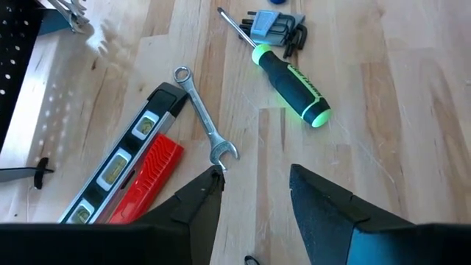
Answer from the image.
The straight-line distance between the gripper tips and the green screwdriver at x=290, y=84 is one hundred forty-one millimetres.
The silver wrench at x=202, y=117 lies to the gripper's left.
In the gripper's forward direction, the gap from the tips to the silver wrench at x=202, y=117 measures one hundred fifty-seven millimetres.
